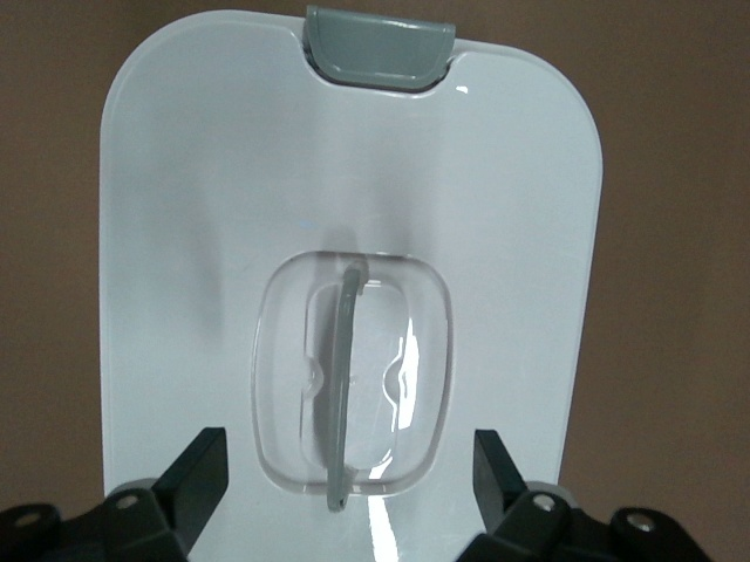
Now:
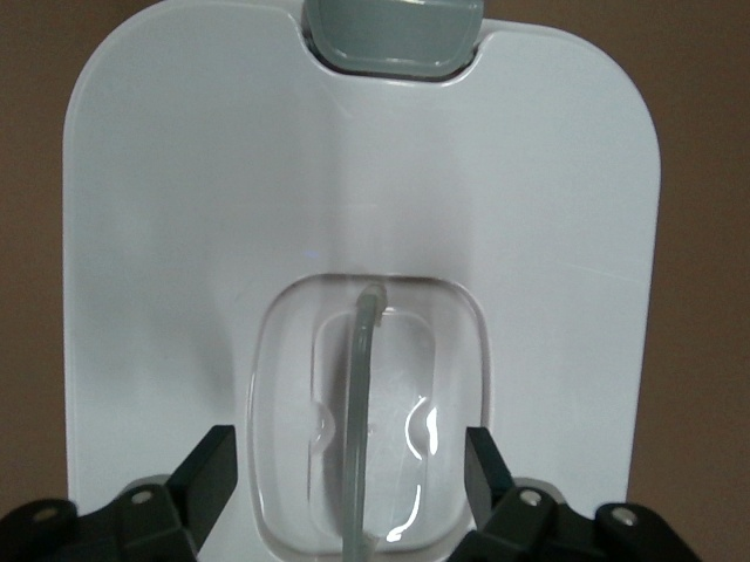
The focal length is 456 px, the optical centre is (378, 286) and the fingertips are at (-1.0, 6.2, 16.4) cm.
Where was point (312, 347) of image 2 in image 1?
[306, 311]
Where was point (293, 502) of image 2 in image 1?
[288, 441]
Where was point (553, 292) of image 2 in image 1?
[508, 272]
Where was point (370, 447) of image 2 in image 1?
[351, 395]
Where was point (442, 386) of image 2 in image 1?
[413, 347]
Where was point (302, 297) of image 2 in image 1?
[299, 270]
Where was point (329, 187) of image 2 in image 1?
[323, 179]
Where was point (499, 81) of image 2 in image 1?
[467, 93]
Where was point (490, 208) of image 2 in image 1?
[456, 201]
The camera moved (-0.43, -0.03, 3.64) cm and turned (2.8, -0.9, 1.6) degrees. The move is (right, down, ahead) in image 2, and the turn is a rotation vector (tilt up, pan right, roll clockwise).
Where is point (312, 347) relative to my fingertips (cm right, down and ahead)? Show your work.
In image 1: (306, 311)
Lens distortion: small, but the shift is too small to rely on once the turn is undone
Estimated depth ≈ 17.9 cm
Right of the camera = (x − centre x) × depth / focal length = (312 − 378) × 17.9 / 456 = -2.6 cm
Down from the camera = (y − centre y) × depth / focal length = (347 − 286) × 17.9 / 456 = 2.4 cm
From the fingertips = (right, down, depth) − fingertips = (-2.6, 2.4, 17.9) − (-1.0, 6.2, 16.4) = (-1.6, -3.8, 1.5) cm
Would closing now pinch that exact spot? no
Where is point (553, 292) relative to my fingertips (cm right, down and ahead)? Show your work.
In image 1: (508, 272)
Lens distortion: small
Corrected for the turn = (508, 272) rotated by (-2.8, 0.9, -1.6) degrees = (516, 291)
Parallax in x = 516 − 553 = -37 px
Pixels from centre = 516 − 378 = 138 px
Depth = (focal length × move right − pixels from centre × move ahead) / parallax = (456 × (-0.43) − 138 × 3.64) / (-37) = (-196.08 − 502.32) / (-37) = -698.4 / (-37) = 18.9 cm
Right of the camera = (x − centre x) × depth / focal length = (553 − 378) × 18.9 / 456 = 7.3 cm
Down from the camera = (y − centre y) × depth / focal length = (292 − 286) × 18.9 / 456 = 0.2 cm
From the fingertips = (right, down, depth) − fingertips = (7.3, 0.2, 18.9) − (-1.0, 6.2, 16.4) = (8.3, -6.0, 2.5) cm
Would closing now pinch that exact spot? no
